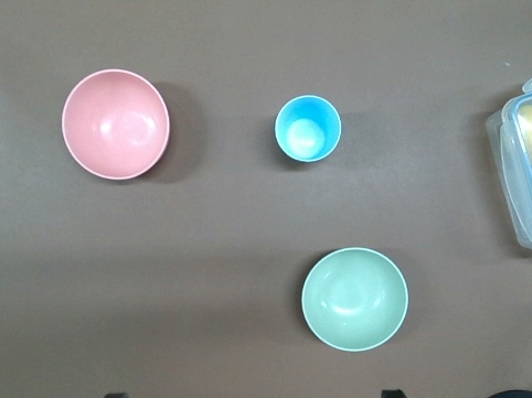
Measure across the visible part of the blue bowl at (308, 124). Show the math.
Actual size ≈ 8.9 cm
Edge pixels: (307, 95), (307, 161)
Apparent size = 161 − 95 = 66 px
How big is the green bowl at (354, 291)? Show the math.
Actual size ≈ 14.0 cm
Edge pixels: (301, 299), (407, 299)
Apparent size = 407 − 301 = 106 px
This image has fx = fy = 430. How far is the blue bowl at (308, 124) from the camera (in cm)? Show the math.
Distance from the camera = focal length × actual size / apparent size = 430 × 8.9 / 66 = 58.0 cm
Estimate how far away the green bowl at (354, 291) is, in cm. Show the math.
Distance from the camera = focal length × actual size / apparent size = 430 × 14.0 / 106 = 56.8 cm
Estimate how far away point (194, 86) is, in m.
0.57
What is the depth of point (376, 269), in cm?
58.1
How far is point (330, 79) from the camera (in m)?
0.57
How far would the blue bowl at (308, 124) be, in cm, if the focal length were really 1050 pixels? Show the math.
Distance from the camera = focal length × actual size / apparent size = 1050 × 8.9 / 66 = 141.6 cm
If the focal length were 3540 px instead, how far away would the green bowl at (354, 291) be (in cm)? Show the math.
Distance from the camera = focal length × actual size / apparent size = 3540 × 14.0 / 106 = 467.5 cm
